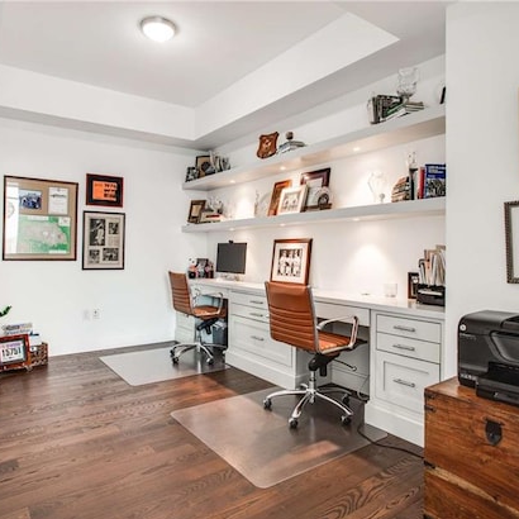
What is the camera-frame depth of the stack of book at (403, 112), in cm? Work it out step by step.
Edge pixels: (383, 117), (424, 104)
Real size parallel to the image plane ≈ 29.5 cm
Apparent size = sqrt((424 - 383)^2 + (117 - 104)^2) = 43 px
Focal length ≈ 410 px
Distance = focal length * real size / apparent size = 410 * 29.5 / 43 = 281.3 cm
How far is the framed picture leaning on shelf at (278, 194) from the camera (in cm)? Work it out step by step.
Edge pixels: (287, 179), (268, 216)
Real size parallel to the image plane ≈ 42.0 cm
Apparent size = sqrt((287 - 268)^2 + (216 - 179)^2) = 42 px
Distance = focal length * real size / apparent size = 410 * 42.0 / 42 = 410.0 cm
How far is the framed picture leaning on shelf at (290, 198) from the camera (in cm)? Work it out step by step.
Edge pixels: (279, 200), (305, 200)
Real size parallel to the image plane ≈ 25.4 cm
Apparent size = 305 - 279 = 26 px
Distance = focal length * real size / apparent size = 410 * 25.4 / 26 = 400.5 cm
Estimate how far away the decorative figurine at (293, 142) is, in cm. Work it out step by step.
Edge pixels: (277, 153), (306, 144)
Real size parallel to the image plane ≈ 28.3 cm
Apparent size = sqrt((306 - 277)^2 + (153 - 144)^2) = 30 px
Distance = focal length * real size / apparent size = 410 * 28.3 / 30 = 386.8 cm
